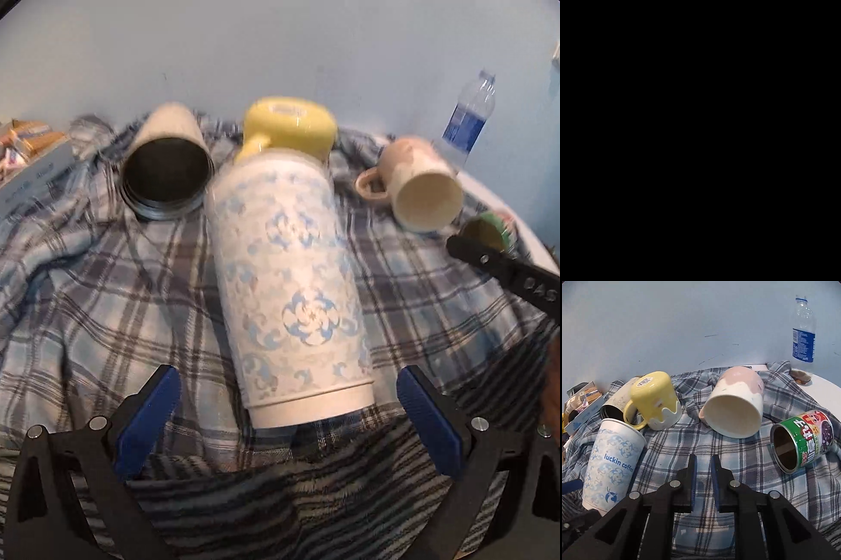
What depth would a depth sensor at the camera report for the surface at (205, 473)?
9.6 centimeters

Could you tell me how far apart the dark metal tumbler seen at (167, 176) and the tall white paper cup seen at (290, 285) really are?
18.7 centimeters

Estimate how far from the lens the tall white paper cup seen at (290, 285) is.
10.8 centimeters

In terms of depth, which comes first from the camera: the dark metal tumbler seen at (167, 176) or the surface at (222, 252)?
the surface at (222, 252)

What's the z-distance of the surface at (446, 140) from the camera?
36.0 centimeters

